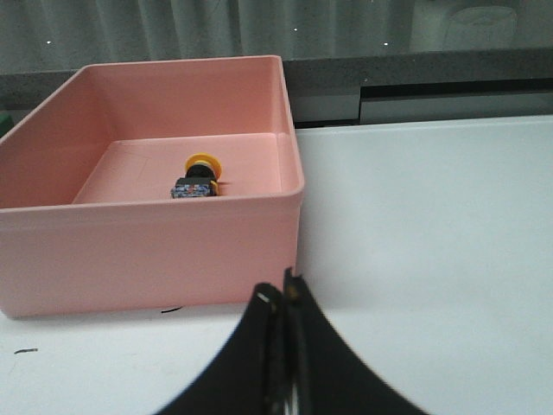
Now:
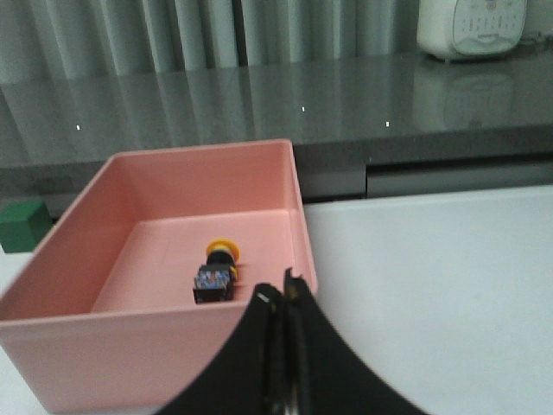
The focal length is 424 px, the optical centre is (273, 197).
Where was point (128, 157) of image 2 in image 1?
[100, 69]
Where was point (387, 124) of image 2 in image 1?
[385, 43]
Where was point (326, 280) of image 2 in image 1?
[314, 200]
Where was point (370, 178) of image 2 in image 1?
[364, 103]
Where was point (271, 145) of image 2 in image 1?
[259, 60]
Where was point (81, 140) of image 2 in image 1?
[51, 53]
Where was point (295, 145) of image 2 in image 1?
[286, 62]
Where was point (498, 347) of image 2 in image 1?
[493, 265]
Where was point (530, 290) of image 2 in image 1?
[528, 212]
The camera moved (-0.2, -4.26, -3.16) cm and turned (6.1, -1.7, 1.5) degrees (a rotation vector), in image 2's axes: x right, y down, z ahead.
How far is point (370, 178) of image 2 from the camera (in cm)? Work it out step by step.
Match in image 1: (364, 103)
Lens distortion: small
Corrected for the turn = (364, 103) rotated by (-6.1, 1.7, -1.5) degrees = (374, 147)
Parallax in y = 147 − 178 = -31 px
Pixels from centre = 147 − 197 = -50 px
Depth = (focal length × move down − pixels from centre × move ahead) / parallax = (424 × (-4.26) − (-50) × (-3.16)) / (-31) = (-1806.24 − 158) / (-31) = -1964.24 / (-31) = 63.4 cm
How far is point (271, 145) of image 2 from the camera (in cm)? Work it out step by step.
Match in image 1: (259, 60)
Lens distortion: small
Corrected for the turn = (259, 60) rotated by (-6.1, 1.7, -1.5) degrees = (269, 109)
Parallax in y = 109 − 145 = -36 px
Pixels from centre = 109 − 197 = -88 px
Depth = (focal length × move down − pixels from centre × move ahead) / parallax = (424 × (-4.26) − (-88) × (-3.16)) / (-36) = (-1806.24 − 278.08) / (-36) = -2084.32 / (-36) = 57.9 cm
